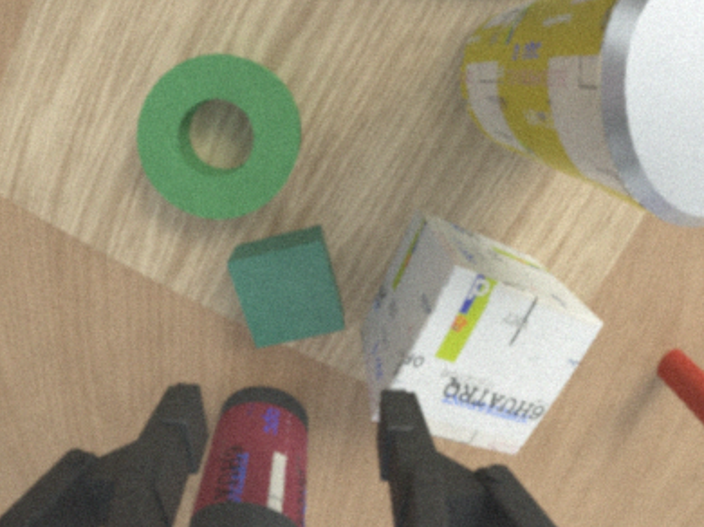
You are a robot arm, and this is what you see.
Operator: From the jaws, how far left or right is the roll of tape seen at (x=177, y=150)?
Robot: The TCP must translate sideways to align with the roll of tape, by 5.2cm left.
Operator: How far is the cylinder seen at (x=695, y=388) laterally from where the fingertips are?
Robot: To be in line with the cylinder seen at (x=695, y=388), the fingertips should slide 22.2cm right.
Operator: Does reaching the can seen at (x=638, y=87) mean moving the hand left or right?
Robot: Relative to the gripper, the can seen at (x=638, y=87) is on the right.
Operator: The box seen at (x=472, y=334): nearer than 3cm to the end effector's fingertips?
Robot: No.
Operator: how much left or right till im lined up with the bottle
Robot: In the left-right direction, the bottle is displaced from the claw by 2.1cm left.
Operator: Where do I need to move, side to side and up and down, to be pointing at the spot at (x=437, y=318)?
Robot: Aligning the claw with the spot at (x=437, y=318) in the gripper frame takes 4.6cm right and 0.7cm up.
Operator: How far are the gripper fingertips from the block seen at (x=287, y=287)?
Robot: Measured at the fingertips, my distance to the block seen at (x=287, y=287) is 8.6cm.
